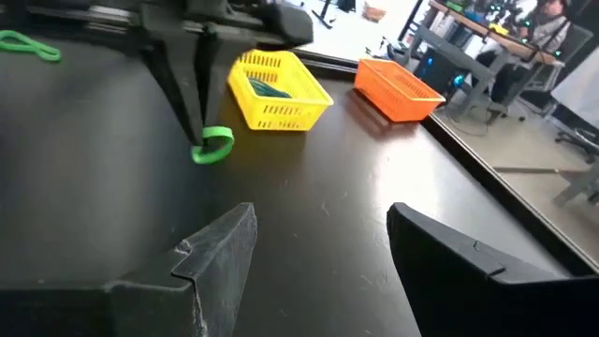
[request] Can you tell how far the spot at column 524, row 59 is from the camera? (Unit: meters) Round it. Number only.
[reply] 3.18
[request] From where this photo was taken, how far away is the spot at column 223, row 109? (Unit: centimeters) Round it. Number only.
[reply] 41
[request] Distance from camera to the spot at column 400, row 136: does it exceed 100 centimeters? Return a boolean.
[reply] false
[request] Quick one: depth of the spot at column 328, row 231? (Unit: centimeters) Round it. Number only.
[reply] 31
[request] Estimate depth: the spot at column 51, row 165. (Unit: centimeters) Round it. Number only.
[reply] 26
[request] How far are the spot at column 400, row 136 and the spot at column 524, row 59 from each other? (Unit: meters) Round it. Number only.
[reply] 3.61
